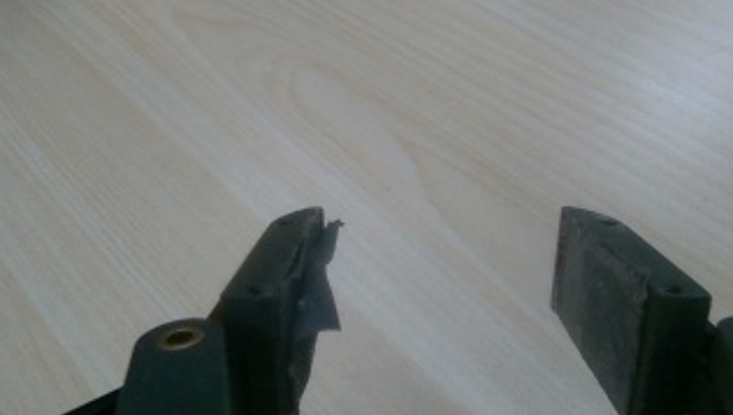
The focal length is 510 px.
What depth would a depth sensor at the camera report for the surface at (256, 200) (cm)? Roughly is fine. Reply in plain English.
Estimated at 21 centimeters.
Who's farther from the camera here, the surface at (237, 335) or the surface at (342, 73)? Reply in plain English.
The surface at (342, 73) is more distant.
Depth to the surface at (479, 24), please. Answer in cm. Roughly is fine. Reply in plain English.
Close to 27 centimeters.
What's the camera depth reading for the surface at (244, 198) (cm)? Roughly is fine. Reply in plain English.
It's 21 centimeters away.
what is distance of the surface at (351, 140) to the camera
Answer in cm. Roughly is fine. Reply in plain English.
Roughly 23 centimeters.
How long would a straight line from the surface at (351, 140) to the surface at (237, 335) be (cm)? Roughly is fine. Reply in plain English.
Around 17 centimeters.
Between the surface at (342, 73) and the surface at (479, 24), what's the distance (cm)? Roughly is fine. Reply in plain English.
8 centimeters
